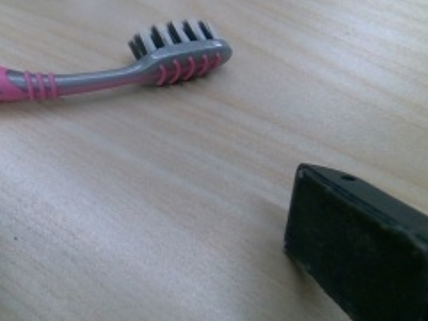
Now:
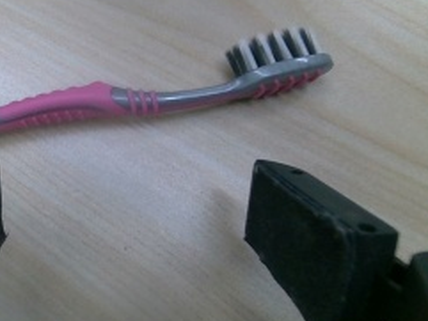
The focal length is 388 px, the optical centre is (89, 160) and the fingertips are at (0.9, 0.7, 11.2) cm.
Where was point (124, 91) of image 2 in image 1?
[21, 74]
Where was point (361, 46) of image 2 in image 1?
[259, 43]
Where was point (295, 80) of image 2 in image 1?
[196, 65]
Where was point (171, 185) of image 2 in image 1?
[81, 174]
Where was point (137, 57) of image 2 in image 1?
[43, 52]
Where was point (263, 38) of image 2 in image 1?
[162, 25]
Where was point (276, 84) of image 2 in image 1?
[176, 66]
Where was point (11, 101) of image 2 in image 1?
out of view
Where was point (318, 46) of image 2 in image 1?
[216, 35]
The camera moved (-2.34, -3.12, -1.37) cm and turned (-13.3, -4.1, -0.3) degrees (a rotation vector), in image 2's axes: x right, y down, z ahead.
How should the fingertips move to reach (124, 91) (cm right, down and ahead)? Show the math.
Match in image 1: (21, 74)
Lens distortion: small
Without the rotation = (21, 74) rotated by (13.3, 4.1, 0.3) degrees = (46, -26)
Shift in y = -26 − 91 = -117 px
Pixels from centre = -26 − 160 = -186 px
Depth = (focal length × move down − pixels from centre × move ahead) / shift = (388 × (-3.12) − (-186) × (-1.37)) / (-117) = (-1210.56 − 254.82) / (-117) = -1465.38 / (-117) = 12.5 cm
Right of the camera = (x − centre x) × depth / focal length = (124 − 89) × 12.5 / 388 = 1.1 cm
Down from the camera = (y − centre y) × depth / focal length = (91 − 160) × 12.5 / 388 = -2.2 cm
From the fingertips = (right, down, depth) − fingertips = (1.1, -2.2, 12.5) − (0.9, 0.7, 11.2) = (0.2, -2.9, 1.3) cm
Between the fingers? no
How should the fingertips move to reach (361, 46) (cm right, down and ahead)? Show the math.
Match in image 1: (259, 43)
Lens distortion: small
Without the rotation = (259, 43) rotated by (13.3, 4.1, 0.3) degrees = (315, -71)
Shift in y = -71 − 46 = -117 px
Pixels from centre = -71 − 160 = -231 px
Depth = (focal length × move down − pixels from centre × move ahead) / shift = (388 × (-3.12) − (-231) × (-1.37)) / (-117) = (-1210.56 − 316.47) / (-117) = -1527.03 / (-117) = 13.1 cm
Right of the camera = (x − centre x) × depth / focal length = (361 − 89) × 13.1 / 388 = 9.2 cm
Down from the camera = (y − centre y) × depth / focal length = (46 − 160) × 13.1 / 388 = -3.8 cm
From the fingertips = (right, down, depth) − fingertips = (9.2, -3.8, 13.1) − (0.9, 0.7, 11.2) = (8.3, -4.5, 1.9) cm
Between the fingers? no
